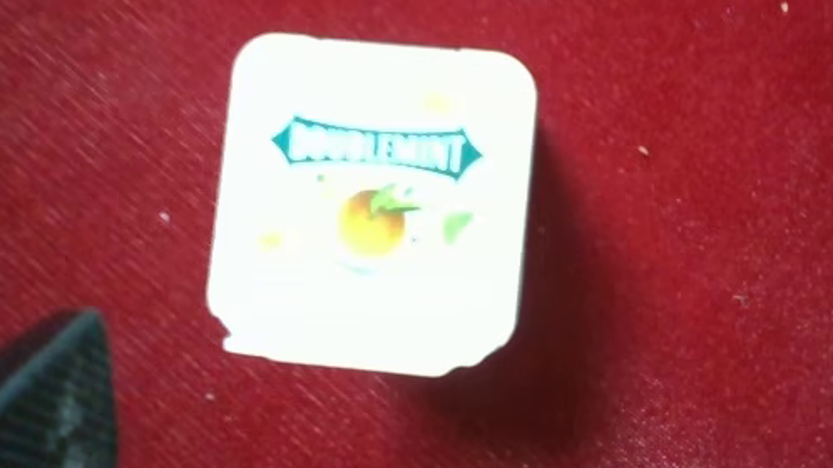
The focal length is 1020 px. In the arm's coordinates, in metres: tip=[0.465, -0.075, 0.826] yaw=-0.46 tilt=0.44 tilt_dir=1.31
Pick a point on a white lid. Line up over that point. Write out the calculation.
White lid: at (372, 219)
Spot straight below the gripper: (494, 354)
Offset right in the picture ≈ -0.016 m
Offset up in the picture ≈ 0.018 m
Picture right, in the arm's axes = (cos(yaw), sin(yaw)) = (cos(-0.46), sin(-0.46)) = (0.896, -0.444)
Picture up, in the arm's axes = (-sin(yaw), cos(yaw)) = (0.444, 0.896)
Move = offset right * picture right + offset up * picture up = -0.016 * (0.896, -0.444) + 0.018 * (0.444, 0.896) = (-0.006, 0.023) m
Target = tip + move = (0.465, -0.075) + (-0.006, 0.023) = (0.459, -0.052) m
Distance to move = sqrt((-0.006)^2 + 0.023^2) = 0.024 m
Lined up before the move (within 0.02 m)? 0.024 >= 0.02, so no
